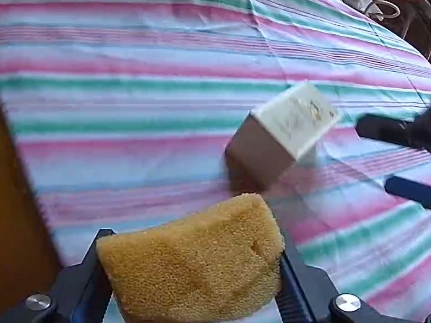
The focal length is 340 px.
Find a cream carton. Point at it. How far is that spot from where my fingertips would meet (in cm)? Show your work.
Where the fingertips would meet: pixel (191, 234), depth ≈ 13.1 cm
Cream carton: pixel (287, 136), depth ≈ 25.6 cm
Ahead = object depth − fingertip depth = 25.6 − 13.1 = 12.5 cm
Right of the fingertips ≈ 7.5 cm
Down from the fingertips ≈ -4.2 cm
Total distance = √(ahead² + right² + down²) = √(12.5² + 7.5² + (-4.2)²) = 15.2 cm
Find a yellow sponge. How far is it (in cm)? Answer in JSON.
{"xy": [194, 272], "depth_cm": 8.1}
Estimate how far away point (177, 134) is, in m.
0.284
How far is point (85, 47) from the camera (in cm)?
30.5
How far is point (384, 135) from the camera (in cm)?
20.9
